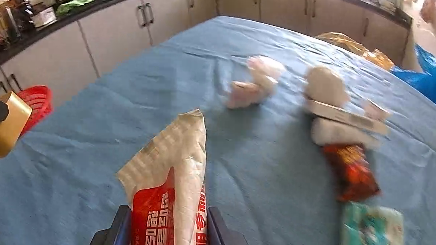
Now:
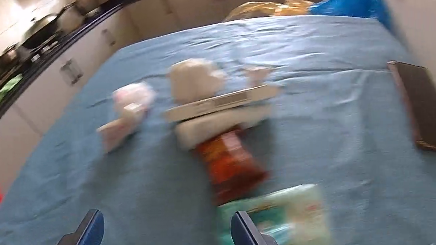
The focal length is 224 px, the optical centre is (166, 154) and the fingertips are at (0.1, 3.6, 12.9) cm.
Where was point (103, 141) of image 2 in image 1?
[224, 96]
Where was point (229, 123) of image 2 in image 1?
[357, 139]
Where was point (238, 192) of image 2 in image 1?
[360, 197]
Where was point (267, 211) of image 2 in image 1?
[376, 219]
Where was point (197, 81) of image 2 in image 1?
[334, 90]
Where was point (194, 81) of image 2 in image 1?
[332, 88]
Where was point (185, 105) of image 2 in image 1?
[328, 105]
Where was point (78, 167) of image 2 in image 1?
[186, 108]
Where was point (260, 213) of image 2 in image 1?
[373, 219]
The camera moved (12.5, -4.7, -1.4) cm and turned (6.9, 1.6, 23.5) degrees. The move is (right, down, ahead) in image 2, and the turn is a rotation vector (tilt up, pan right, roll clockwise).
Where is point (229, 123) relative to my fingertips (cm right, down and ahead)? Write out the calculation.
In image 1: (357, 139)
Lens distortion: too large to triangulate
Depth ≈ 20.8 cm
Right of the camera ≈ 6.1 cm
Down from the camera ≈ -2.9 cm
Offset = (right, down, depth) − fingertips = (6.1, -2.9, 20.8) − (0.1, 3.6, 12.9) = (6.0, -6.5, 7.9) cm
Would closing now pinch that exact spot? no
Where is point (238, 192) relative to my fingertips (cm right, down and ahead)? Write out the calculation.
In image 1: (360, 197)
Lens distortion: too large to triangulate
Depth ≈ 16.8 cm
Right of the camera ≈ 5.6 cm
Down from the camera ≈ 3.0 cm
Offset = (right, down, depth) − fingertips = (5.6, 3.0, 16.8) − (0.1, 3.6, 12.9) = (5.5, -0.6, 3.9) cm
Would closing now pinch that exact spot? no
